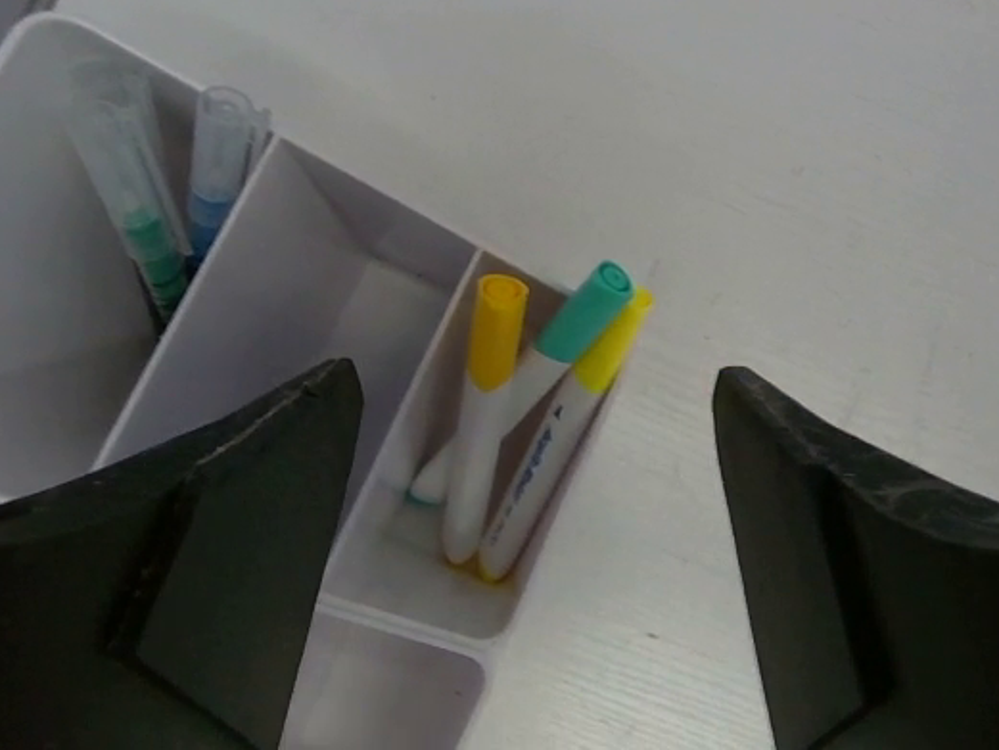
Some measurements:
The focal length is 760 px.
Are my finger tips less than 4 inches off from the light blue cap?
Yes.

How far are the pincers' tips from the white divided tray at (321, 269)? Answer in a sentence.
I'd put it at 4.5 inches.

